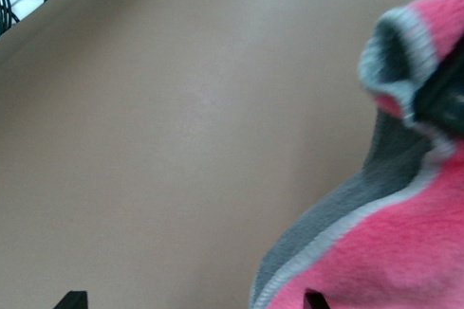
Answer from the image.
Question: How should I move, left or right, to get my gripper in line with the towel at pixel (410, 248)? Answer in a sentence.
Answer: Aligning the TCP with the towel at pixel (410, 248) requires a shift to the right.

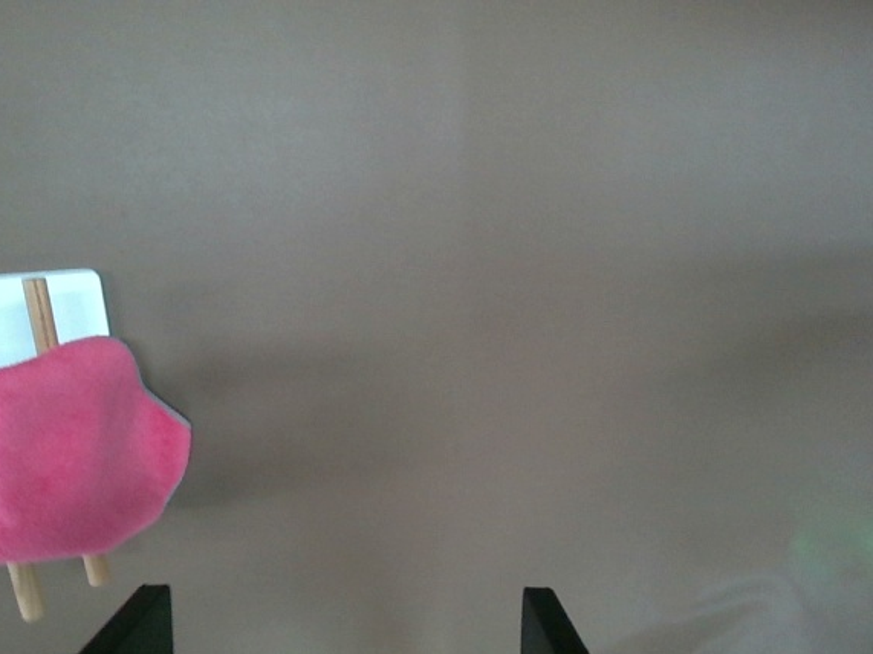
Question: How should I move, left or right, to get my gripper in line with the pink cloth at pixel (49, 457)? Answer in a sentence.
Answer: Aligning the TCP with the pink cloth at pixel (49, 457) requires a shift to the left.

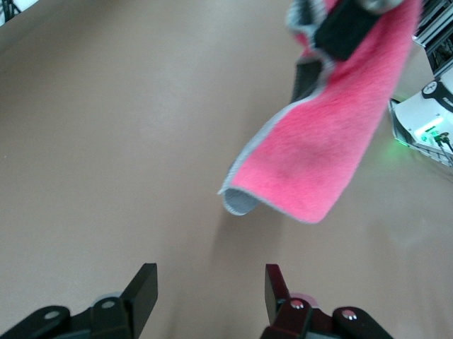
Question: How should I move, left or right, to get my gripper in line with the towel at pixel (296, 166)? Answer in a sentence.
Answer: Aligning the TCP with the towel at pixel (296, 166) requires a shift to the right.

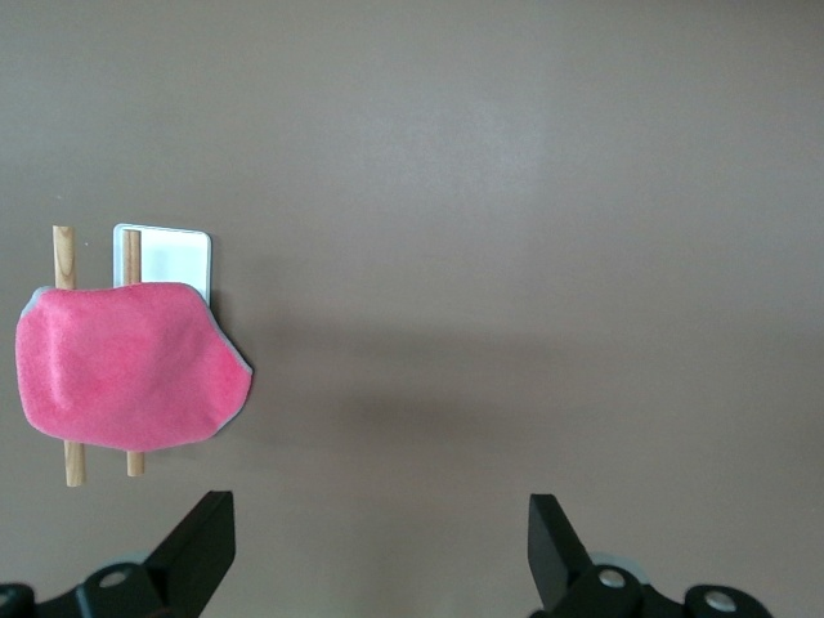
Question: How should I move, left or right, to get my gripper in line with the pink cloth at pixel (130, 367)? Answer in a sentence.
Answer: Aligning the TCP with the pink cloth at pixel (130, 367) requires a shift to the left.

